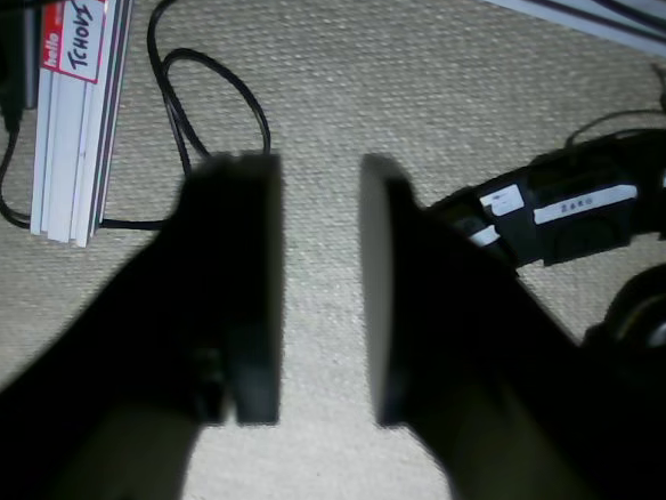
(1) Is it more than 39 centimeters from the camera to the surface at (392,441)? Return JSON.
Solution: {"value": true}
(2) Is it more than 20 centimeters from the camera to the surface at (31,27)? Return JSON.
Solution: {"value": true}
(3) Is it more than 85 centimeters from the camera to the surface at (344,123)? Return JSON.
Solution: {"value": false}
(4) Is it more than 100 centimeters from the camera to the surface at (591,46)? Return JSON.
Solution: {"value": false}
(5) Is it more than 40 centimeters from the camera to the surface at (78,241)? Return JSON.
Solution: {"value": true}
(6) Is it more than 140 centimeters from the camera to the surface at (446,62)? Return JSON.
Solution: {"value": false}
(7) Less than 140 centimeters from the camera: is that where the surface at (276,62) is? Return JSON.
Solution: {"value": true}
